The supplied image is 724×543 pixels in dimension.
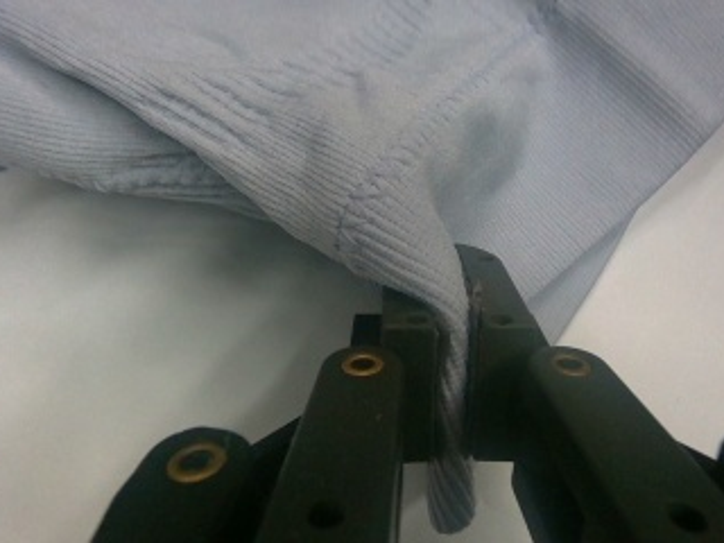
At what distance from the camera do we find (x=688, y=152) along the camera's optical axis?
12.8 cm

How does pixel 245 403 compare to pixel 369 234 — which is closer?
pixel 369 234

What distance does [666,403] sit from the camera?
0.114 metres

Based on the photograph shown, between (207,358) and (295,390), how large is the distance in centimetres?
2.2

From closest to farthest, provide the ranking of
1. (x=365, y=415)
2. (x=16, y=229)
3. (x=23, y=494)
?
(x=365, y=415), (x=23, y=494), (x=16, y=229)

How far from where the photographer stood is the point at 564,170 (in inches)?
5.02

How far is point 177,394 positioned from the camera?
114 millimetres

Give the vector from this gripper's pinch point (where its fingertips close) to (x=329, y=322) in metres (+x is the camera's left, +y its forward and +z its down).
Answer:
(0.024, 0.006, 0.005)

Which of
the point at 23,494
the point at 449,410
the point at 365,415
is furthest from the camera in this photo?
the point at 23,494

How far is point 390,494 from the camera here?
0.051m

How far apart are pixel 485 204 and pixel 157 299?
0.277 feet

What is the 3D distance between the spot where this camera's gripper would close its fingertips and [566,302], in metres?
0.031

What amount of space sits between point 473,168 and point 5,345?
0.117 metres

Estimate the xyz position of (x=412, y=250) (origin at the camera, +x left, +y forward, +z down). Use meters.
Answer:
(-0.009, 0.087, -0.004)

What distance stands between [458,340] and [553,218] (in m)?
0.054

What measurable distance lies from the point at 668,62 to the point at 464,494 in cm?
12.6

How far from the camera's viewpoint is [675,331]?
0.121 metres

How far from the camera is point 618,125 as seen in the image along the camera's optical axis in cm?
13.1

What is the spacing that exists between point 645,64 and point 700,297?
0.064 meters

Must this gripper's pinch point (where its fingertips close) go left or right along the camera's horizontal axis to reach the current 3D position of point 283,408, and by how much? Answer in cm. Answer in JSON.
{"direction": "left", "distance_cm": 3.4}

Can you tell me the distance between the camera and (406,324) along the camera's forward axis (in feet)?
0.262

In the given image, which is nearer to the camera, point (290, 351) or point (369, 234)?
point (369, 234)

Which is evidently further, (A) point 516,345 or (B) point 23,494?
(B) point 23,494

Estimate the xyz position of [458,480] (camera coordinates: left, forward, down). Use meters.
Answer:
(-0.017, 0.085, 0.037)

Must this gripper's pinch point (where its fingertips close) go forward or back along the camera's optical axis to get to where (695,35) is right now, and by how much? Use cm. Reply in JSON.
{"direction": "forward", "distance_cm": 2.0}

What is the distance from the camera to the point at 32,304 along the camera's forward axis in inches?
4.81

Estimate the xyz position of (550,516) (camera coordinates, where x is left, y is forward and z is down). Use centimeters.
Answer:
(-2.6, 6.6, 3.4)
